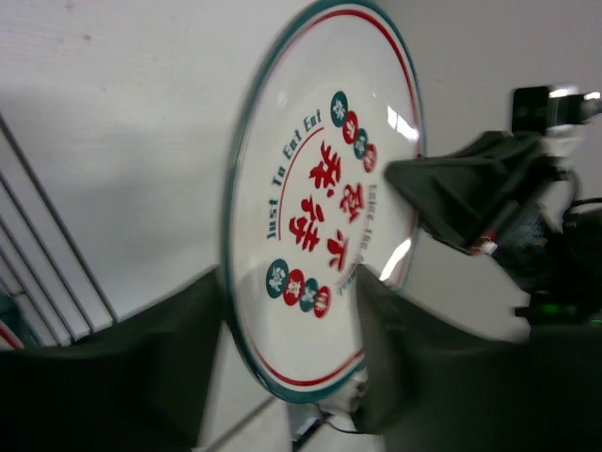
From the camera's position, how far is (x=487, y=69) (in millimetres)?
665

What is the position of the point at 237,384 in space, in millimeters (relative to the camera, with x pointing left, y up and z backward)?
(92, -214, -511)

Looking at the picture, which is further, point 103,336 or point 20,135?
point 20,135

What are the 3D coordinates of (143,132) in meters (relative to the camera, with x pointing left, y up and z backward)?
(0.169, 0.104, -0.386)

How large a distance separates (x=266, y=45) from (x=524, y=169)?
1.332ft

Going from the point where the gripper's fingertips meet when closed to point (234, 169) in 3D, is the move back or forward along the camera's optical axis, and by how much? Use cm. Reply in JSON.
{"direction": "back", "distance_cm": 2.7}

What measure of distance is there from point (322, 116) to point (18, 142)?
27.6 cm

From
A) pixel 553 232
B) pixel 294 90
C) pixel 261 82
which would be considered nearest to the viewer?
pixel 261 82

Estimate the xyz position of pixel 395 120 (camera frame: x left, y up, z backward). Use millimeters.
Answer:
(-59, 72, -236)

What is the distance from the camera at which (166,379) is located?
74 mm

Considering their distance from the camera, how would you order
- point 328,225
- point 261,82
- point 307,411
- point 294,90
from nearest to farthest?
point 261,82, point 294,90, point 328,225, point 307,411

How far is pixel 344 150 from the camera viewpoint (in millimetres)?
197

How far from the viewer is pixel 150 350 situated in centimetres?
6.7

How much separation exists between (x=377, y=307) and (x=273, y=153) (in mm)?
75

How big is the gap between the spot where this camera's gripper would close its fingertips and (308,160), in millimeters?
53

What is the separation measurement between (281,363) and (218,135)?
36.5 centimetres

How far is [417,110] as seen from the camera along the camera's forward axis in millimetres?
249

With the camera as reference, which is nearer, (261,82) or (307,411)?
(261,82)

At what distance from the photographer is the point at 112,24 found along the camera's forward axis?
14.00 inches

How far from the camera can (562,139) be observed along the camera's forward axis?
0.900ft

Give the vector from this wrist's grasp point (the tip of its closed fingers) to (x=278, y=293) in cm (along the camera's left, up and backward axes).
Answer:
(0.5, -1.1, -1.1)

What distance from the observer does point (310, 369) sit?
0.182m

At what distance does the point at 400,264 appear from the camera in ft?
0.881

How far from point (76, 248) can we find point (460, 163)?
1.108 ft

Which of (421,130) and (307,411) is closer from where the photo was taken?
(421,130)

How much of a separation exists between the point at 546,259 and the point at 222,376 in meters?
0.400

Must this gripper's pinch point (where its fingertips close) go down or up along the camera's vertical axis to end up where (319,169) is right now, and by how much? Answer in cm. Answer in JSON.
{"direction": "up", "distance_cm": 4.6}
